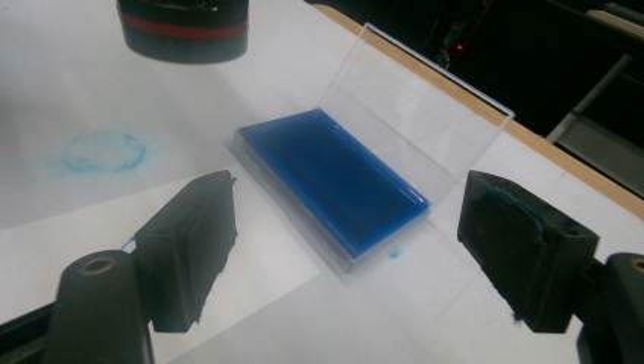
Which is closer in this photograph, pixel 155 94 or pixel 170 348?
pixel 170 348

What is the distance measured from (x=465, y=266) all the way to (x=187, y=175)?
0.204 m

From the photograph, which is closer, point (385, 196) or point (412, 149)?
point (385, 196)

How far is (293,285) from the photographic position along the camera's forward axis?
0.619 feet

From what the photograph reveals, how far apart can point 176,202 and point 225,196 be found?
0.014m

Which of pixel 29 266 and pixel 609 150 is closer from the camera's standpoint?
pixel 29 266

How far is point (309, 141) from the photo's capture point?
0.868ft

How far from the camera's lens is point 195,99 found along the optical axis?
293mm

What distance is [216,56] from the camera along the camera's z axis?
13.4 cm

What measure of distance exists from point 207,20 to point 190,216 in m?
0.088

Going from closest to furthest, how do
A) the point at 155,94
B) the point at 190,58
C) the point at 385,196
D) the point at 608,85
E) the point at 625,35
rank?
1. the point at 190,58
2. the point at 385,196
3. the point at 155,94
4. the point at 625,35
5. the point at 608,85

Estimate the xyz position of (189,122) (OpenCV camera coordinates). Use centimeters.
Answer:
(-10.8, -4.9, 26.9)

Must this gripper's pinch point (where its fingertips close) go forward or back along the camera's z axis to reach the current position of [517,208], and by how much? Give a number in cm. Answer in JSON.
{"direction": "back", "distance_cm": 3.6}

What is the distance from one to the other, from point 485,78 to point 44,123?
179.3 centimetres

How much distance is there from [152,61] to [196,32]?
0.770 ft

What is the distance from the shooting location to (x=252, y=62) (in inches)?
14.48

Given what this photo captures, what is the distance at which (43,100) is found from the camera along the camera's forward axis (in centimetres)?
24.6

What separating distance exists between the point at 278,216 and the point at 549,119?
1638 mm

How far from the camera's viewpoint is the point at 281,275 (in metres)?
0.191

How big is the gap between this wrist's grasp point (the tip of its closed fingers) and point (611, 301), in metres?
0.071

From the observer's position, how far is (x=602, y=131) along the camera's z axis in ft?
4.367

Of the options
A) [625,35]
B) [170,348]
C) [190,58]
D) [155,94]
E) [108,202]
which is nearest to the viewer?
[190,58]

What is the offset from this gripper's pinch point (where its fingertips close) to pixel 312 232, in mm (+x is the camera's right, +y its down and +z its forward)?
(-15, 27, 106)

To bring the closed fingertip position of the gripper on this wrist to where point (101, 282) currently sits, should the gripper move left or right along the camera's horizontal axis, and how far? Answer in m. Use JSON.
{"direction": "left", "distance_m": 0.047}

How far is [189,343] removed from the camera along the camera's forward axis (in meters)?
0.155

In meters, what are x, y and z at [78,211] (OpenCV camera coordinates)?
(-0.140, 0.017, 0.189)

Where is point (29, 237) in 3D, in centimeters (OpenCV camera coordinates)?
(-15.3, 2.9, 17.2)
